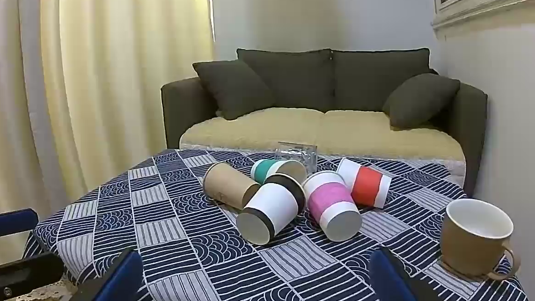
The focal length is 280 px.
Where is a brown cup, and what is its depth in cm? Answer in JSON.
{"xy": [225, 182], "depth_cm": 46.6}
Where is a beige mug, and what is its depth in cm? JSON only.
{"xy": [480, 249], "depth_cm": 23.2}
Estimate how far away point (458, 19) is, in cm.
85.7
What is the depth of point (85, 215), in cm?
47.2
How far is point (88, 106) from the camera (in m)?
0.997
